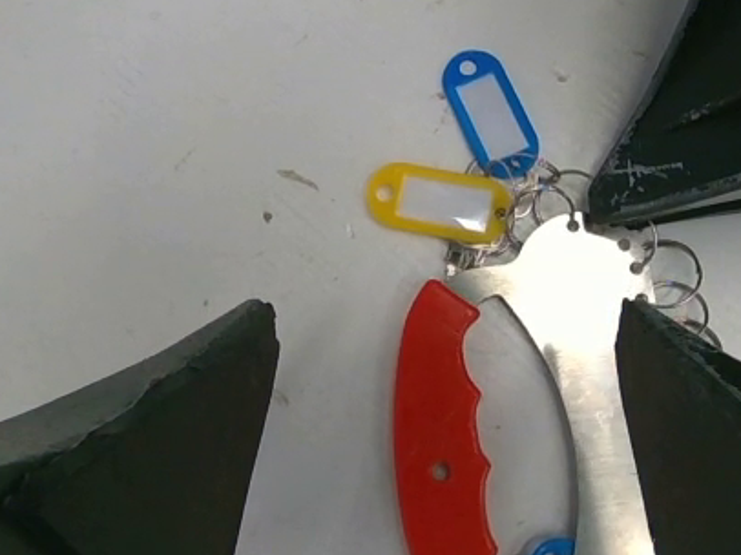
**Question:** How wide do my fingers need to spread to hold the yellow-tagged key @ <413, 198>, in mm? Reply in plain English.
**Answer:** A gripper closing on the yellow-tagged key @ <413, 198> needs an opening of about 22 mm.

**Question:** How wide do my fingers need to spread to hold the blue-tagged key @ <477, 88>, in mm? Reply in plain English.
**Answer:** A gripper closing on the blue-tagged key @ <477, 88> needs an opening of about 22 mm.

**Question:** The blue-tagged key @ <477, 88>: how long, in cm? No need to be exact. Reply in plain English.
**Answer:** Measured along its longest side, the blue-tagged key @ <477, 88> is about 5 cm.

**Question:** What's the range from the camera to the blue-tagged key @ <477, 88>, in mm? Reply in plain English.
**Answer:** Measured from the camera, the blue-tagged key @ <477, 88> is 250 mm away.

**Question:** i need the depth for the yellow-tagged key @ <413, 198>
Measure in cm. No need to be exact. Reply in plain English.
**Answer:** The camera sees the yellow-tagged key @ <413, 198> at a depth of 24 cm.

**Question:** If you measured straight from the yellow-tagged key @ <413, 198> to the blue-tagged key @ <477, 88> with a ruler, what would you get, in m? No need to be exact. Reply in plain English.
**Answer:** Taking depth into account, the yellow-tagged key @ <413, 198> and the blue-tagged key @ <477, 88> are 0.05 m apart.

